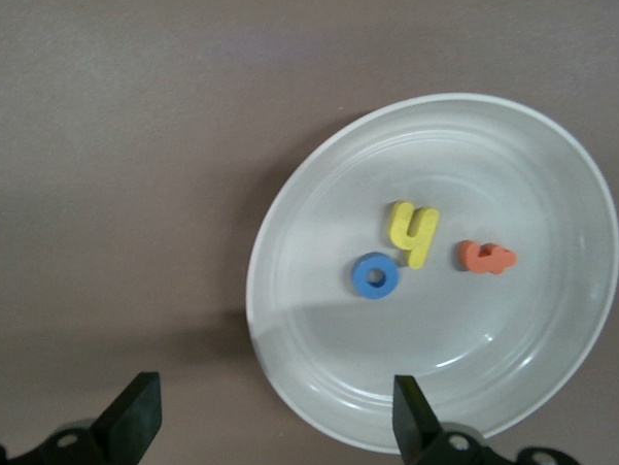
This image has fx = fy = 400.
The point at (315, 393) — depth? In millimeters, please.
225
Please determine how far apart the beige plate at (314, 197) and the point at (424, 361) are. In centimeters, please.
12.3
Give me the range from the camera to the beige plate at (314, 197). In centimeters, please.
20.2
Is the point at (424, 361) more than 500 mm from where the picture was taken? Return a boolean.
False
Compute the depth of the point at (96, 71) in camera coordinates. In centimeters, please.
18.7
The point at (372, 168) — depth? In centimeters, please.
20.4
